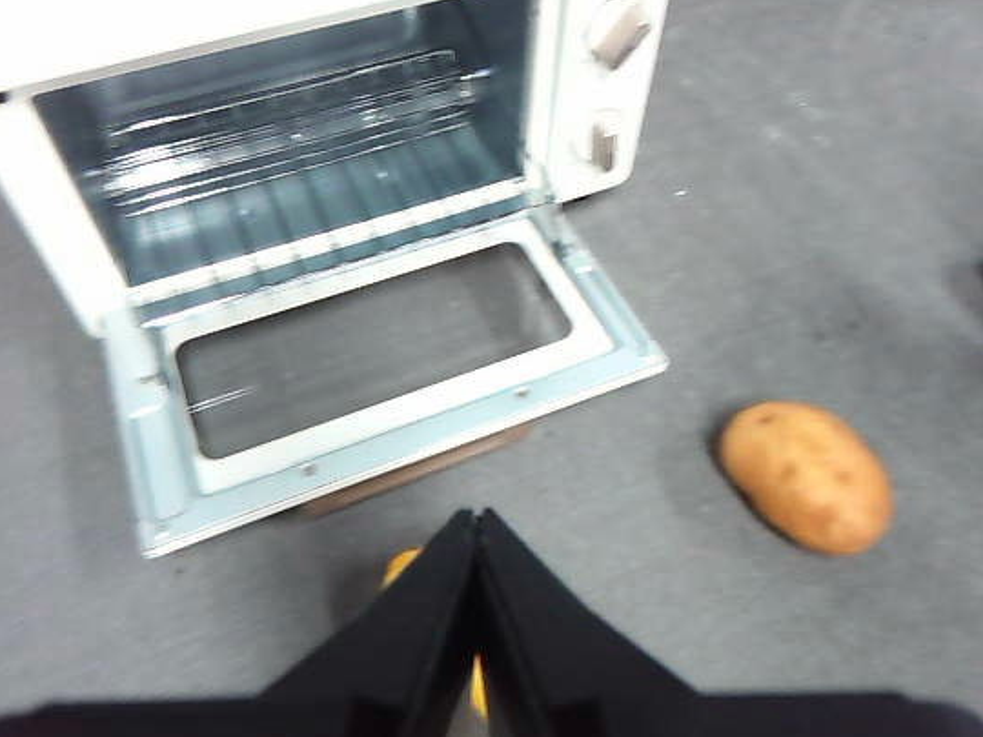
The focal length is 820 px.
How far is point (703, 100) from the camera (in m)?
0.673
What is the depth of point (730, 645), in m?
0.424
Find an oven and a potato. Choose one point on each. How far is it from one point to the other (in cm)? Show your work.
Oven: pixel (261, 155), depth ≈ 57.9 cm
Potato: pixel (798, 461), depth ≈ 42.2 cm
Gap in the image plane ≈ 37.0 cm
Depth gap = 57.9 − 42.2 = 15.7 cm
Distance = √(gap in the image plane² + depth gap²) = √(37.0² + 15.7²) = 40.2 cm
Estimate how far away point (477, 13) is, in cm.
55.1
